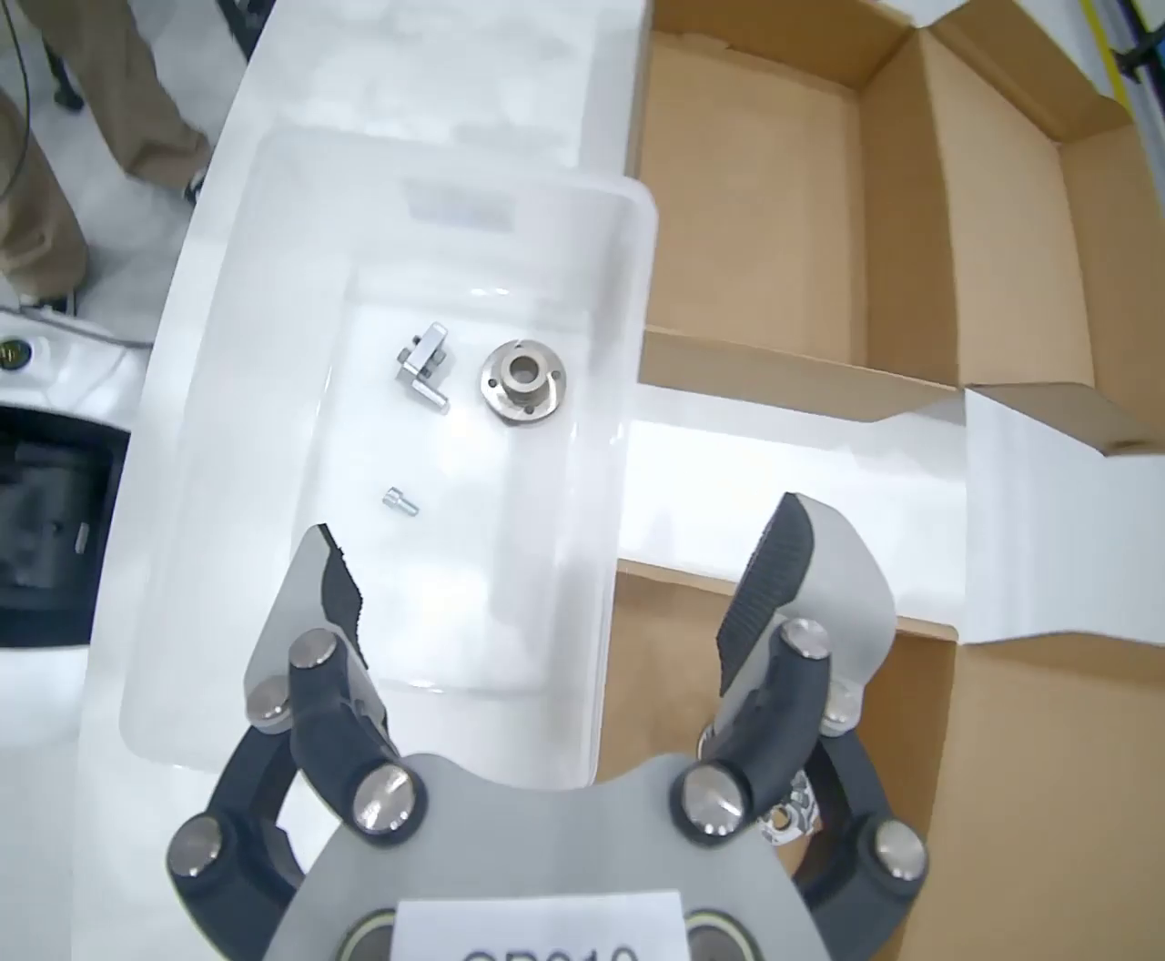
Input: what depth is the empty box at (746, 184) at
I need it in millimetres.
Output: I'd estimate 338 millimetres.
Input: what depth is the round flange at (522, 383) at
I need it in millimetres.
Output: I'd estimate 289 millimetres.
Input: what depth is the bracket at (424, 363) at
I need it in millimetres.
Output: I'd estimate 285 millimetres.
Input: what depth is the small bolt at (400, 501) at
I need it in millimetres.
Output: I'd estimate 270 millimetres.
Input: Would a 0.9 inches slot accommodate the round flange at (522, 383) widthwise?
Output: No
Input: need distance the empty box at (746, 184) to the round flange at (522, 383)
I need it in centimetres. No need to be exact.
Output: My estimate is 25 centimetres.
